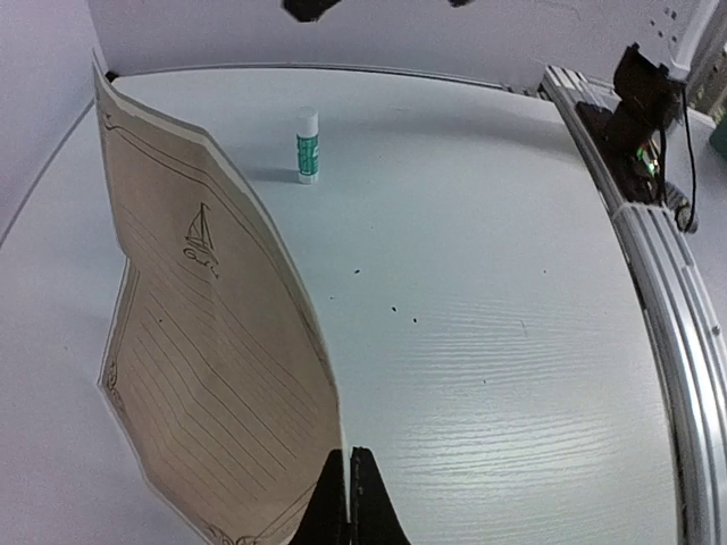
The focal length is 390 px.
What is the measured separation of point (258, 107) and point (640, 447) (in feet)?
1.805

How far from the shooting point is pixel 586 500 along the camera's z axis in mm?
223

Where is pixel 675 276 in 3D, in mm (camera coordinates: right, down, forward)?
(360, 11, 329)

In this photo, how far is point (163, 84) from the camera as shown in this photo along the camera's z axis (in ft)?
1.592

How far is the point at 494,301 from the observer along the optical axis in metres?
0.316

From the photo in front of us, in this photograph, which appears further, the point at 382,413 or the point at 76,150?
the point at 76,150

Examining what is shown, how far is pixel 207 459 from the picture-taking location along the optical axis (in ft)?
0.731

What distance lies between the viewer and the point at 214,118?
436 mm

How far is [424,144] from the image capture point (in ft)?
1.387

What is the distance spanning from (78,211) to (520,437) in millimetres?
478

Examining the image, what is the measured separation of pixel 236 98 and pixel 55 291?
1.065 ft

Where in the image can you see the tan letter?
(205, 375)

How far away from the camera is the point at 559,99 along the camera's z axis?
1.688 ft

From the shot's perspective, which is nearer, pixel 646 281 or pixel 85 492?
pixel 85 492

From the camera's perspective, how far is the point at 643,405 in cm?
26.4

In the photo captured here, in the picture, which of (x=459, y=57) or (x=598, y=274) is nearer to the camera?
(x=598, y=274)

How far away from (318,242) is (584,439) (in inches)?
11.13

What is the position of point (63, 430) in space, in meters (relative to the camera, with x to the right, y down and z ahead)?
(-0.232, 0.132, 0.231)

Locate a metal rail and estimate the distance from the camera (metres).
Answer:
(670, 341), 0.292 metres

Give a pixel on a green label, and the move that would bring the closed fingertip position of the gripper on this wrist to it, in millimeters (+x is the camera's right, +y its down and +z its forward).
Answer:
[306, 144], offset (-42, -163, 244)
